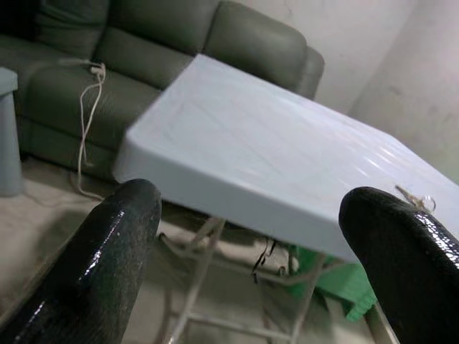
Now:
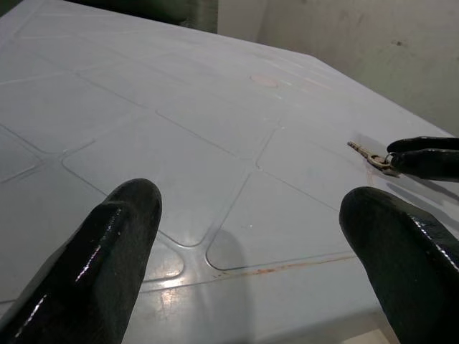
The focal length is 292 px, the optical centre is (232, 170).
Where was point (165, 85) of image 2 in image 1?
[278, 121]
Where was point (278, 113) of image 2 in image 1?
[348, 157]
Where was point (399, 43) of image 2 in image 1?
out of view
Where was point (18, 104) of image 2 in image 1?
[210, 108]
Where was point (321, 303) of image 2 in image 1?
hidden
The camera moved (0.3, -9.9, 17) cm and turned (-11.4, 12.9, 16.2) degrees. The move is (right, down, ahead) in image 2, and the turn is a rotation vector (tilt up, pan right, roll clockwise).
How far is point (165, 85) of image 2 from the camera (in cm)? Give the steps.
In image 1: (278, 121)
Lens distortion: small
Corrected for the turn = (278, 121) rotated by (11.4, -12.9, -16.2) degrees = (188, 57)
Disparity in y = 57 − 85 = -28 px
Pixels from centre = 57 − 170 = -113 px
Depth = (focal length × move down − pixels from centre × move ahead) ÷ disparity = (292 × (-9.9) − (-113) × 17) ÷ (-28) = (-2890.8 − (-1921)) ÷ (-28) = -969.8 ÷ (-28) = 34.6 cm
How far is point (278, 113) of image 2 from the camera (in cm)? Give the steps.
In image 1: (348, 157)
Lens distortion: small
Corrected for the turn = (348, 157) rotated by (11.4, -12.9, -16.2) degrees = (265, 78)
Disparity in y = 78 − 113 = -35 px
Pixels from centre = 78 − 170 = -92 px
Depth = (focal length × move down − pixels from centre × move ahead) ÷ disparity = (292 × (-9.9) − (-92) × 17) ÷ (-35) = (-2890.8 − (-1564)) ÷ (-35) = -1326.8 ÷ (-35) = 37.9 cm
